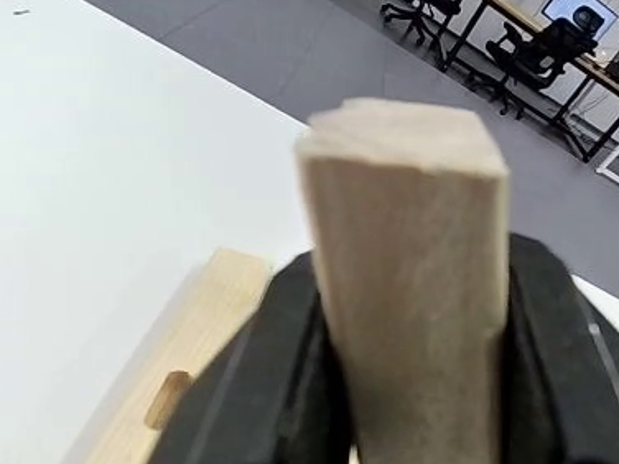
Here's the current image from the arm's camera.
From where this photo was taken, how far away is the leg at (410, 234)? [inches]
About 2.3 inches

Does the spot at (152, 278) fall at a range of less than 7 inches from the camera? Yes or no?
No

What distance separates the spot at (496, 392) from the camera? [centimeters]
About 6.4 centimeters

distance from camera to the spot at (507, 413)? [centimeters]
About 6.5 centimeters

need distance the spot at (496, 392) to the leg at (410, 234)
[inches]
About 1.0 inches

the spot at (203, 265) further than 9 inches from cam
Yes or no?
Yes

